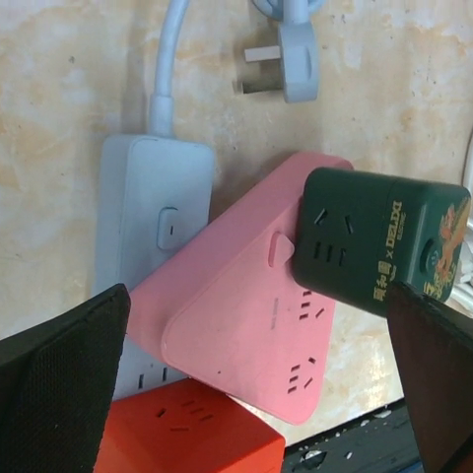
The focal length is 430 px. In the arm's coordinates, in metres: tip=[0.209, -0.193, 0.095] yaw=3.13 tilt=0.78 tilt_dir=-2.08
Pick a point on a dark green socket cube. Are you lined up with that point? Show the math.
Dark green socket cube: pixel (382, 229)
Where the gripper would land if it went straight down: (230, 271)
Offset right in the image: about 0.052 m
Offset up in the image: about 0.019 m
Image right, in the arm's axes = (cos(yaw), sin(yaw)) = (cos(3.13), sin(3.13)) = (-1.000, 0.012)
Image up, in the arm's axes = (-sin(yaw), cos(yaw)) = (-0.012, -1.000)
Move = offset right * image right + offset up * image up = 0.052 * (-1.000, 0.012) + 0.019 * (-0.012, -1.000) = (-0.052, -0.018) m
Target = tip + move = (0.209, -0.193) + (-0.052, -0.018) = (0.157, -0.211) m
Distance to move = sqrt((-0.052)^2 + (-0.018)^2) = 0.055 m
Lined up (within 0.02 m)? 0.055 >= 0.02, so no
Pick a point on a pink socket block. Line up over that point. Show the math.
Pink socket block: pixel (226, 319)
Where the gripper would land if it went straight down: (230, 271)
Offset right in the image: about -0.002 m
Offset up in the image: about -0.021 m
Image right, in the arm's axes = (cos(yaw), sin(yaw)) = (cos(3.13), sin(3.13)) = (-1.000, 0.012)
Image up, in the arm's axes = (-sin(yaw), cos(yaw)) = (-0.012, -1.000)
Move = offset right * image right + offset up * image up = -0.002 * (-1.000, 0.012) + (-0.021) * (-0.012, -1.000) = (0.002, 0.021) m
Target = tip + move = (0.209, -0.193) + (0.002, 0.021) = (0.211, -0.172) m
Distance to move = sqrt(0.002^2 + 0.021^2) = 0.021 m
Lined up already (within 0.02 m)? 0.021 >= 0.02, so no
